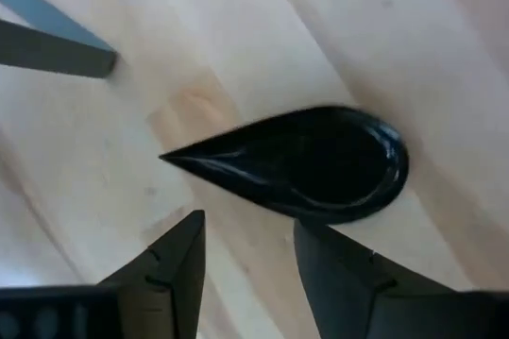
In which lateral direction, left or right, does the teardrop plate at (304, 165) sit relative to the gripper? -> Right
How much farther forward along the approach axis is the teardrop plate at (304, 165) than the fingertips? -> 2.9 centimeters
